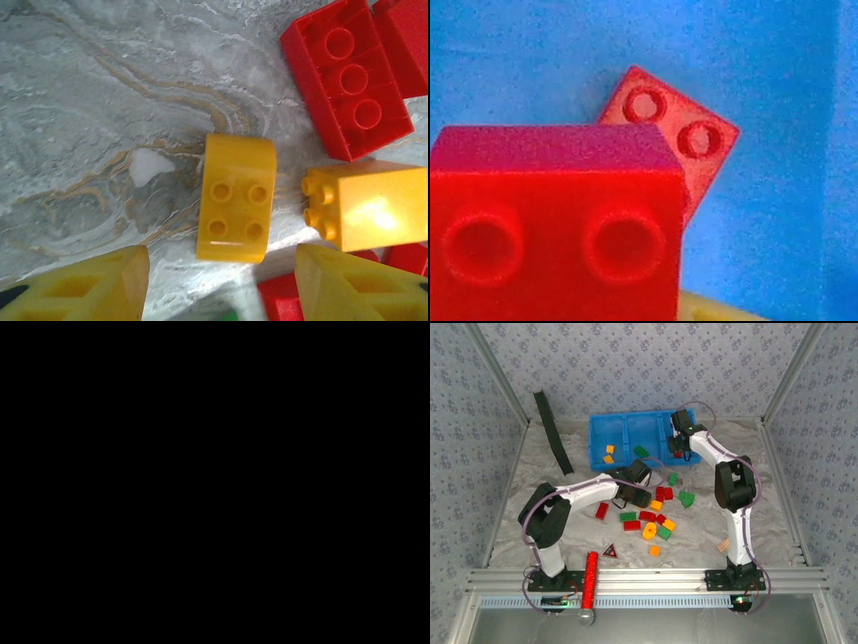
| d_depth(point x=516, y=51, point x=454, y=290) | 89 millimeters. |
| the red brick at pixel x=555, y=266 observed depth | 69 millimeters. |
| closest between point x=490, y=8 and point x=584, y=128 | Point x=584, y=128. |
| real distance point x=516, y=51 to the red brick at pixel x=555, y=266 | 100 millimeters. |
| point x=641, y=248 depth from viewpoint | 70 millimeters. |
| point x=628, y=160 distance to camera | 71 millimeters. |
